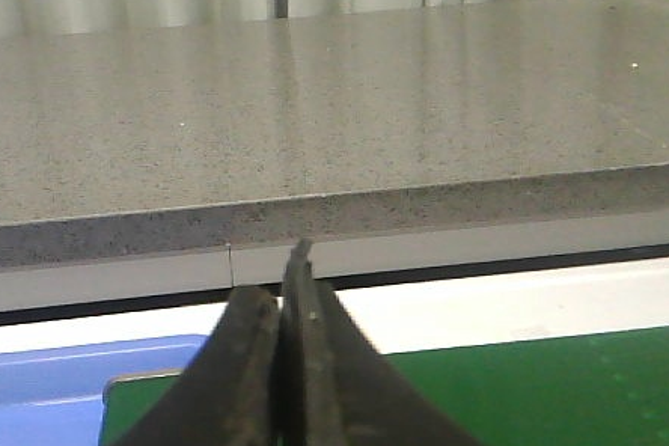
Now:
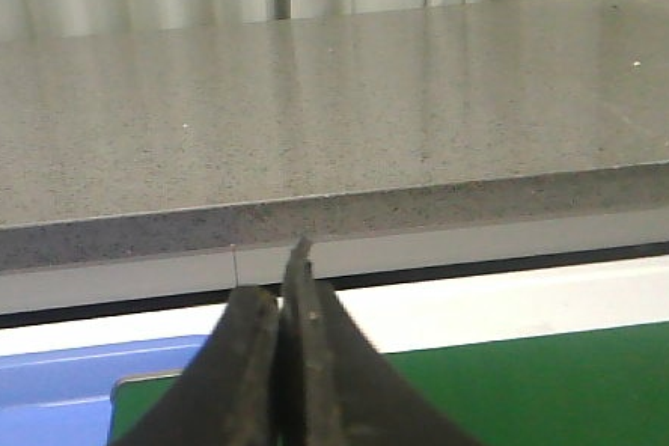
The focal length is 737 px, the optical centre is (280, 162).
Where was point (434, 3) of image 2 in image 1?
[433, 3]
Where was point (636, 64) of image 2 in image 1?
[634, 65]
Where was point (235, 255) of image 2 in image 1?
[231, 254]
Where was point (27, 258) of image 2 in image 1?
[21, 256]
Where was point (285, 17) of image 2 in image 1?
[283, 15]
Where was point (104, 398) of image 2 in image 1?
[96, 397]
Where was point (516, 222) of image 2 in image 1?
[513, 223]
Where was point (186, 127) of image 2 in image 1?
[182, 125]
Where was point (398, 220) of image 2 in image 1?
[395, 221]
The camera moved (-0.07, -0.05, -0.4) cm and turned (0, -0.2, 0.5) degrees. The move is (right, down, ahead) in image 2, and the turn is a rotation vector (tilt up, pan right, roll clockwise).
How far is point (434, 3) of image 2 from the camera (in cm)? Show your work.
Match in image 1: (433, 3)
Lens distortion: small
Corrected for the turn = (433, 3) rotated by (0, 0.2, -0.5) degrees = (434, 2)
Shift in y = 2 - 3 = -1 px, too small to triangulate
Estimated depth ~ 120.1 cm
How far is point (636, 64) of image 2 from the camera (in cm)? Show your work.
Match in image 1: (634, 65)
Lens distortion: small
Corrected for the turn = (634, 65) rotated by (0, 0.2, -0.5) degrees = (636, 62)
Shift in y = 62 - 64 = -2 px, too small to triangulate
Estimated depth ~ 84.2 cm
